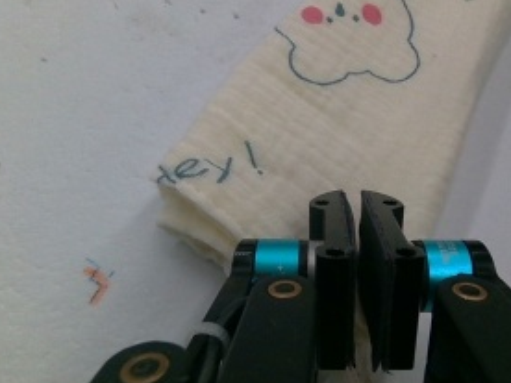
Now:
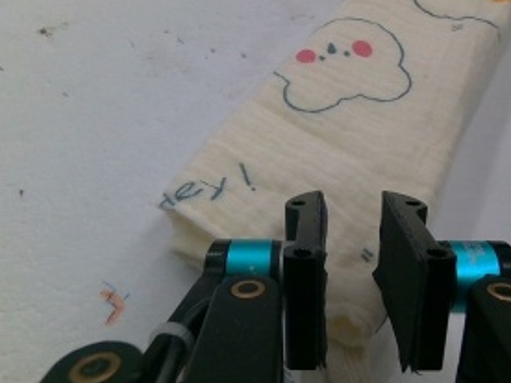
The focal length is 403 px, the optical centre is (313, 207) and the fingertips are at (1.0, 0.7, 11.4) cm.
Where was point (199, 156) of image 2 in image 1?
[200, 127]
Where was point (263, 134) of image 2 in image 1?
[269, 106]
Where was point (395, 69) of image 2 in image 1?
[404, 44]
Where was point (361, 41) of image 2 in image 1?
[371, 5]
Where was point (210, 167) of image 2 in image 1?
[214, 143]
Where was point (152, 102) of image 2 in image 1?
[138, 67]
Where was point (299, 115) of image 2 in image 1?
[305, 86]
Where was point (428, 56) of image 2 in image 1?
[438, 32]
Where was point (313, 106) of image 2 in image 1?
[321, 77]
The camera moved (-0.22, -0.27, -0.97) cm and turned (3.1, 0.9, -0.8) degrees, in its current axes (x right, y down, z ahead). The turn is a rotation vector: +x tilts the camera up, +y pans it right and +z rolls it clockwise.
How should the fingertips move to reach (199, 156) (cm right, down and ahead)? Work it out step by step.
In image 1: (200, 127)
Lens distortion: small
Corrected for the turn = (200, 127) rotated by (-3.1, -0.9, 0.8) degrees = (195, 148)
Parallax in y = 148 - 156 = -8 px, too small to triangulate
Depth: about 11.5 cm
Right of the camera = (x - centre x) * depth / focal length = (199 - 313) * 11.5 / 403 = -3.3 cm
Down from the camera = (y - centre y) * depth / focal length = (156 - 207) * 11.5 / 403 = -1.5 cm
From the fingertips = (right, down, depth) - fingertips = (-3.3, -1.5, 11.5) - (1.0, 0.7, 11.4) = (-4.3, -2.2, 0.1) cm
Between the fingers? no
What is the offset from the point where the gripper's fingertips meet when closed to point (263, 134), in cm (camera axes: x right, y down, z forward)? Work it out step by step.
In image 1: (269, 106)
Lens distortion: small
Corrected for the turn = (269, 106) rotated by (-3.1, -0.9, 0.8) degrees = (264, 128)
Parallax in y = 128 - 134 = -6 px, too small to triangulate
Depth: about 12.6 cm
Right of the camera = (x - centre x) * depth / focal length = (263 - 313) * 12.6 / 403 = -1.6 cm
Down from the camera = (y - centre y) * depth / focal length = (134 - 207) * 12.6 / 403 = -2.3 cm
From the fingertips = (right, down, depth) - fingertips = (-1.6, -2.3, 12.6) - (1.0, 0.7, 11.4) = (-2.6, -3.0, 1.2) cm
Between the fingers? no
